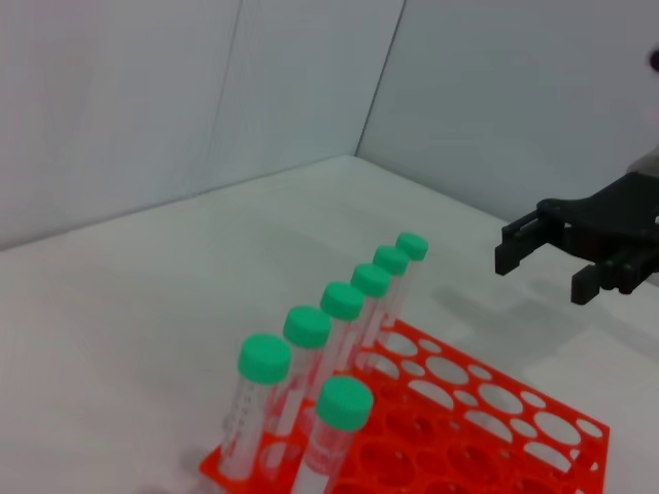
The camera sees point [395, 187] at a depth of 903 mm.
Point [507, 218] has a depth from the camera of 926 mm.
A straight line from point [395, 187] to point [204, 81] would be 383 mm long.
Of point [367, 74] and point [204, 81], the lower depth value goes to point [204, 81].
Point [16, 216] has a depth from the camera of 478 mm.
